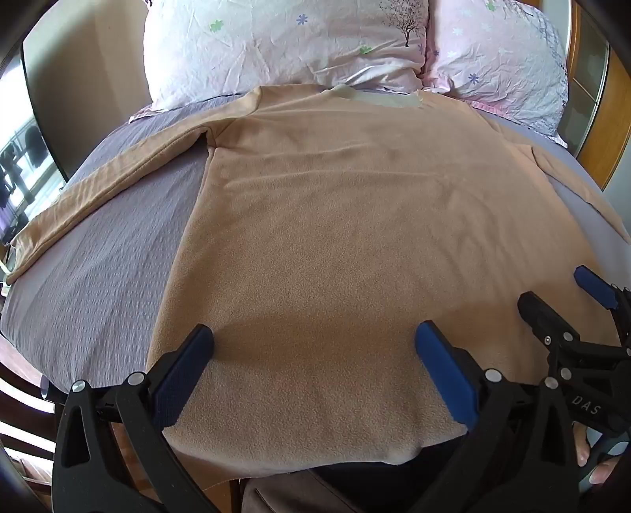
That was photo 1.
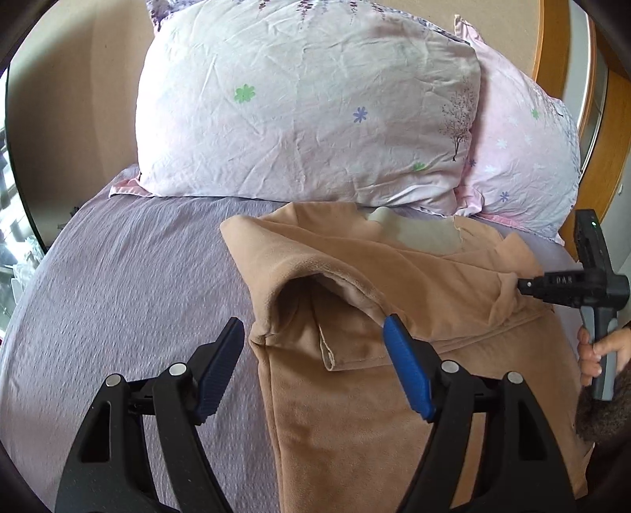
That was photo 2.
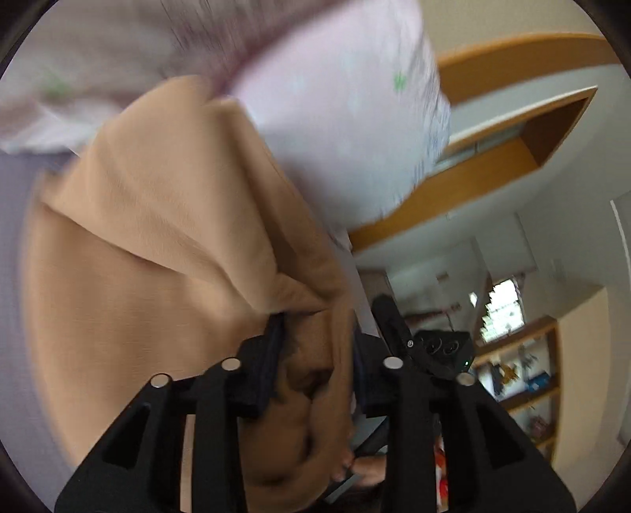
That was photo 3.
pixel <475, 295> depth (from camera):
344 cm.
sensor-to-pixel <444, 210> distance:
154 cm.
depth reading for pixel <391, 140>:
29 cm.
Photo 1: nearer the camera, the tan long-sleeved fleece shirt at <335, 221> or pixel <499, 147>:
The tan long-sleeved fleece shirt at <335, 221>.
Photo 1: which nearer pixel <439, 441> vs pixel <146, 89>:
Pixel <439, 441>.
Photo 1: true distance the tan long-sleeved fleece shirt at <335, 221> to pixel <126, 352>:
15 cm.
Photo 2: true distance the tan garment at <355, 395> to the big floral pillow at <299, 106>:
28 cm.
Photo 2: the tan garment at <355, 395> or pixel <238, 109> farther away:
Pixel <238, 109>.
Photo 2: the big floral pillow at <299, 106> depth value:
23 cm.
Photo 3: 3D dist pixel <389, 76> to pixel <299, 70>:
11 cm.
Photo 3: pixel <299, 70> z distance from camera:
18 cm.
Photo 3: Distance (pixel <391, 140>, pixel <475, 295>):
417 cm.
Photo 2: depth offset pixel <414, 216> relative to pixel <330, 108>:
11 cm.
